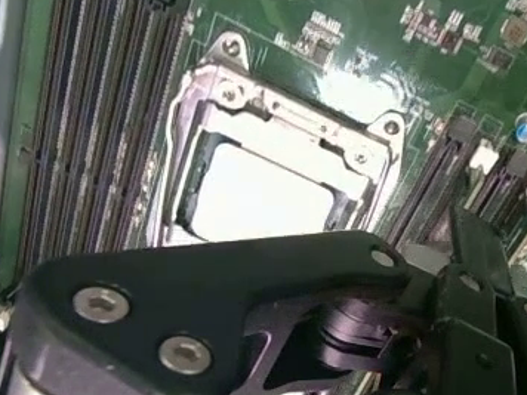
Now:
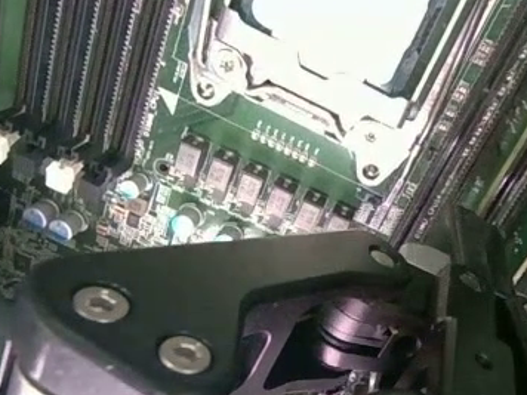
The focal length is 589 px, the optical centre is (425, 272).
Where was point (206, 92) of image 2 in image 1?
hidden
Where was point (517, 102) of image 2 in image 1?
hidden
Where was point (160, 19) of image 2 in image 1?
[124, 224]
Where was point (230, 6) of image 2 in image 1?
[176, 221]
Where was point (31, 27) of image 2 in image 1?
[26, 228]
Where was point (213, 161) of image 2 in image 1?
hidden
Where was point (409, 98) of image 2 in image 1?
hidden
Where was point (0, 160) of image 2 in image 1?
[3, 327]
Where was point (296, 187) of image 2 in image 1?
hidden
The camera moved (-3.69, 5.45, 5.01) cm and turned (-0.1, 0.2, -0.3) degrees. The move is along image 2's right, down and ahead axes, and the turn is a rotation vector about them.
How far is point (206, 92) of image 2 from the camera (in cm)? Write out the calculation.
Match in image 1: hidden, so can't triangulate
Depth by eye: about 18.1 cm
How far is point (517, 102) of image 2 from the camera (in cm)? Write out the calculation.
Match in image 1: hidden, so can't triangulate
Depth by eye: about 17.6 cm
